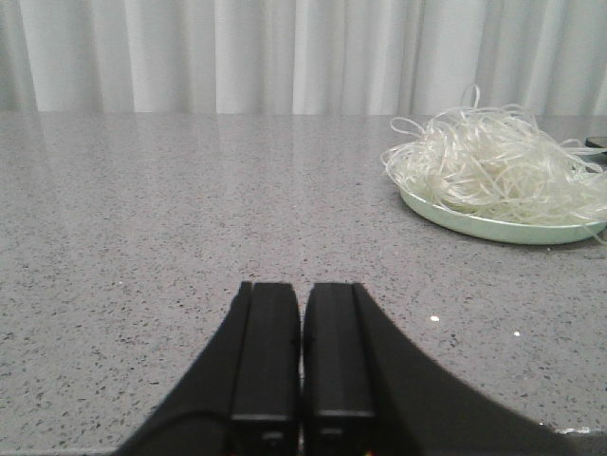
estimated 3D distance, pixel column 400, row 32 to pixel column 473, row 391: 29.7 inches
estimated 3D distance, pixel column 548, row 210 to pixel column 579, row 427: 6.7 inches
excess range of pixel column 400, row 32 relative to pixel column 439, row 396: 26.7 inches
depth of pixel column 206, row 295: 11.1 inches
